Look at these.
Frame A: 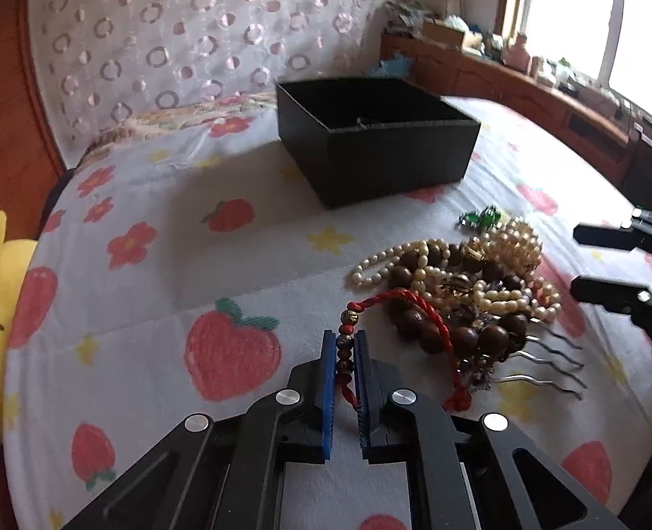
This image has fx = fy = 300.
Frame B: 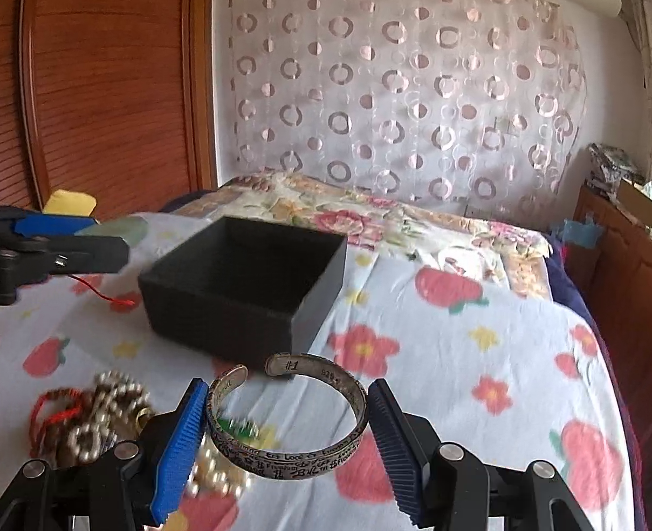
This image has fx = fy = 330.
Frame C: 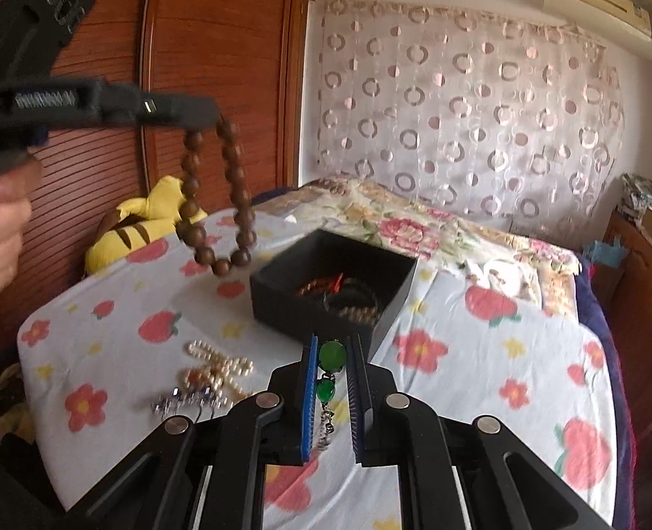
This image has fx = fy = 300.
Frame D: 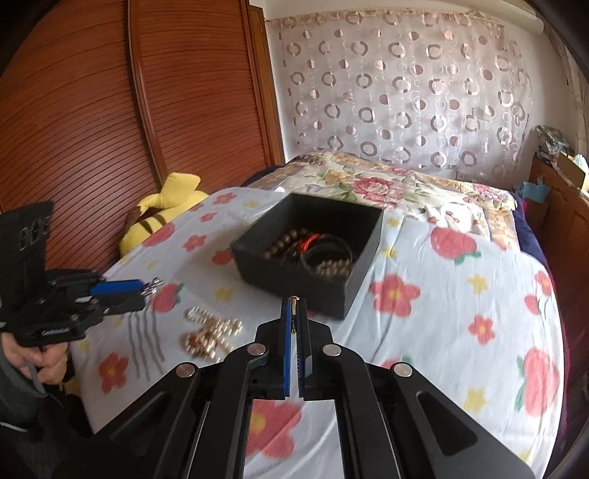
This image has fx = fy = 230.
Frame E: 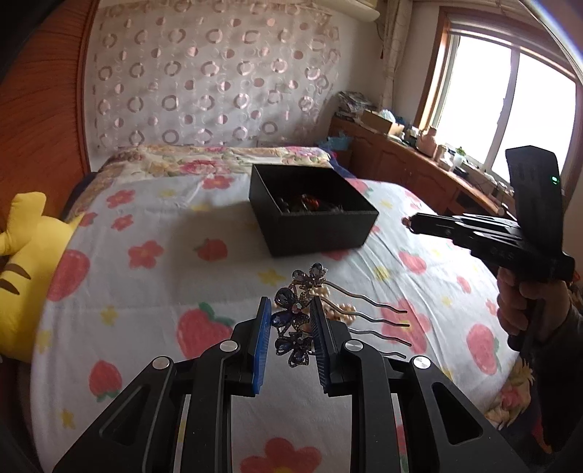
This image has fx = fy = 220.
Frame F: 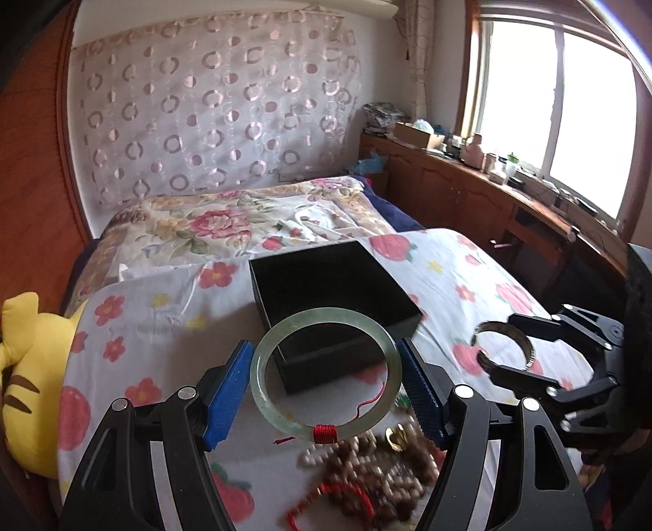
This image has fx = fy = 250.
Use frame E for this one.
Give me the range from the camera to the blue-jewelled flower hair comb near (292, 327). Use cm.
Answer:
12.5cm
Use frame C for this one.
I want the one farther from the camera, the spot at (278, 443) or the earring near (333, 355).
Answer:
the earring near (333, 355)
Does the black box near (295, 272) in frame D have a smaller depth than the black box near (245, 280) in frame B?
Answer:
yes
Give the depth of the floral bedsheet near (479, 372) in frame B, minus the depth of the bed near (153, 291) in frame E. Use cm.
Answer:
5.5cm
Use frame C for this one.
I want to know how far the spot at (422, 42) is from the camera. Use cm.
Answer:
150.2cm
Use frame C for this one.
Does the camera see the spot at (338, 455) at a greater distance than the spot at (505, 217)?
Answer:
no
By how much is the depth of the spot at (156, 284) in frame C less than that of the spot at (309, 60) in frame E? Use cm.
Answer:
118.4cm
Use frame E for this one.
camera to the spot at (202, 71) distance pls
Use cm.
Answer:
132.3cm
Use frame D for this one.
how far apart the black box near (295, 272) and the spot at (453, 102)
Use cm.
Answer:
198.7cm
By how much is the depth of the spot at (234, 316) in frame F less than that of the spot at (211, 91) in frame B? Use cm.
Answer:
174.2cm
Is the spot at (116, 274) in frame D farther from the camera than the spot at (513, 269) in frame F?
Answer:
no
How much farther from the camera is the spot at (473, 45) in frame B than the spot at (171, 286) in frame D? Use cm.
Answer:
120.3cm
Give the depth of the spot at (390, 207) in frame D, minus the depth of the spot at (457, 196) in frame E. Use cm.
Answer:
-20.2cm
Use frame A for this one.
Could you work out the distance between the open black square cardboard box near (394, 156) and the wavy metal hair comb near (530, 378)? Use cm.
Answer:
15.6cm
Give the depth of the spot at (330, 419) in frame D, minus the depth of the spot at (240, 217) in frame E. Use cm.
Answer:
-15.2cm
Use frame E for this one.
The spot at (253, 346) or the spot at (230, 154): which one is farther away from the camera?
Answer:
the spot at (230, 154)
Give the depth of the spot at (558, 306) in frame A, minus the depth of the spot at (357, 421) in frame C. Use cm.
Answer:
6.3cm
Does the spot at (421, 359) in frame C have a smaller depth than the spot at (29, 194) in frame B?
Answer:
yes
